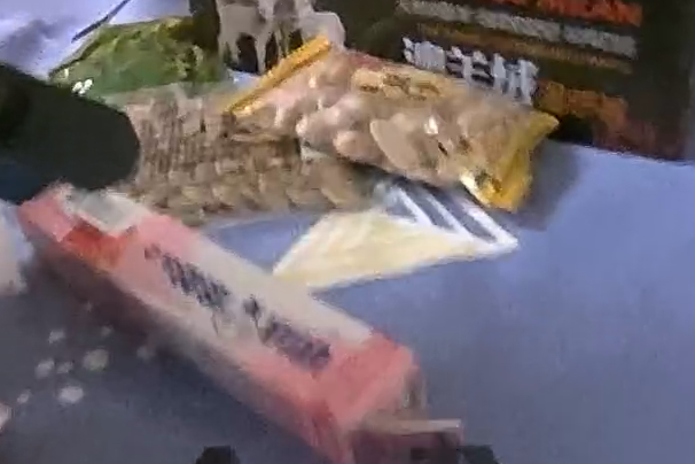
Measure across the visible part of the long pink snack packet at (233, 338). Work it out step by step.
True size ≈ 2.6 cm
Opposite edges: (208, 377), (274, 275)
Apparent size = √((274 - 208)² + (377 - 275)²) = 121 px
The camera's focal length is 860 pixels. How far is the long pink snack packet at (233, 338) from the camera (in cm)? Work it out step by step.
Distance = focal length × true size / apparent size = 860 × 2.6 / 121 = 18.5 cm
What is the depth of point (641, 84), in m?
0.260
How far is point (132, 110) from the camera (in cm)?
28.7
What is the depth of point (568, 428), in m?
0.177
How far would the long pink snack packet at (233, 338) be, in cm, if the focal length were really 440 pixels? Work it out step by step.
Distance = focal length × true size / apparent size = 440 × 2.6 / 121 = 9.5 cm
